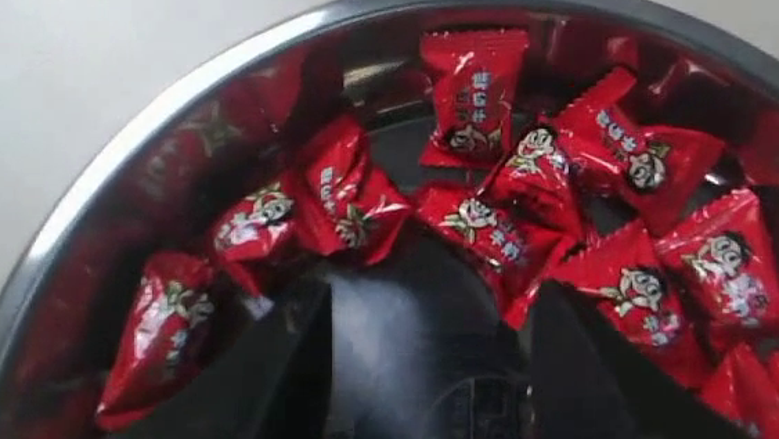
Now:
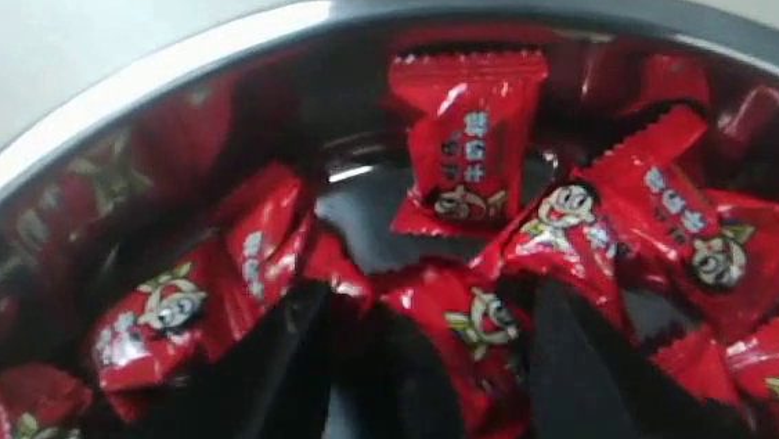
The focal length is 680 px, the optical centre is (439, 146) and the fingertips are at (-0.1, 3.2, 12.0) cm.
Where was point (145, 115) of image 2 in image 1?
[232, 88]
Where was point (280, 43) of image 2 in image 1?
[333, 29]
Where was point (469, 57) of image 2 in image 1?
[476, 33]
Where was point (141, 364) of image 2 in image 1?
[254, 245]
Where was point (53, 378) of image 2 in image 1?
[184, 261]
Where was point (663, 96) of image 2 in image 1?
[607, 61]
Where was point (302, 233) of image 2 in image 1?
[361, 167]
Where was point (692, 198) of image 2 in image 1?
[628, 128]
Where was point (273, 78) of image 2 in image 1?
[332, 53]
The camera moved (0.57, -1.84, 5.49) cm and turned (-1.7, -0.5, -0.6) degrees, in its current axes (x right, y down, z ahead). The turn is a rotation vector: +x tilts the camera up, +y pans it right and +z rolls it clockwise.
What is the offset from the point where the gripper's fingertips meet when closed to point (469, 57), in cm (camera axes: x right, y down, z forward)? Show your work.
In image 1: (476, 33)
Lens distortion: small
Corrected for the turn = (476, 33) rotated by (1.7, 0.5, 0.6) degrees = (483, 13)
Disparity in y = 13 - 57 = -44 px
Pixels from centre = 13 - 146 = -133 px
Depth = (focal length * move down - pixels from centre * move ahead) / disparity = (680 * (-1.84) - (-133) * 5.49) / (-44) = (-1251.2 - (-730.17)) / (-44) = -521.03 / (-44) = 11.8 cm
Right of the camera = (x - centre x) * depth / focal length = (469 - 439) * 11.8 / 680 = 0.5 cm
Down from the camera = (y - centre y) * depth / focal length = (57 - 146) * 11.8 / 680 = -1.5 cm
From the fingertips = (right, down, depth) - fingertips = (0.5, -1.5, 11.8) - (-0.1, 3.2, 12.0) = (0.6, -4.7, -0.2) cm
Would the fingertips close on that exact spot? no
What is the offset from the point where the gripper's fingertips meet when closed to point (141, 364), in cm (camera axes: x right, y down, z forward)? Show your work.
In image 1: (254, 245)
Lens distortion: small
Corrected for the turn = (254, 245) rotated by (1.7, 0.5, 0.6) degrees = (260, 222)
Disparity in y = 222 - 364 = -142 px
Pixels from centre = 222 - 146 = 76 px
Depth = (focal length * move down - pixels from centre * move ahead) / disparity = (680 * (-1.84) - 76 * 5.49) / (-142) = (-1251.2 - 417.24) / (-142) = -1668.44 / (-142) = 11.7 cm
Right of the camera = (x - centre x) * depth / focal length = (141 - 439) * 11.7 / 680 = -5.1 cm
Down from the camera = (y - centre y) * depth / focal length = (364 - 146) * 11.7 / 680 = 3.8 cm
From the fingertips = (right, down, depth) - fingertips = (-5.1, 3.8, 11.7) - (-0.1, 3.2, 12.0) = (-5.0, 0.6, -0.3) cm
Would the fingertips close on that exact spot? no
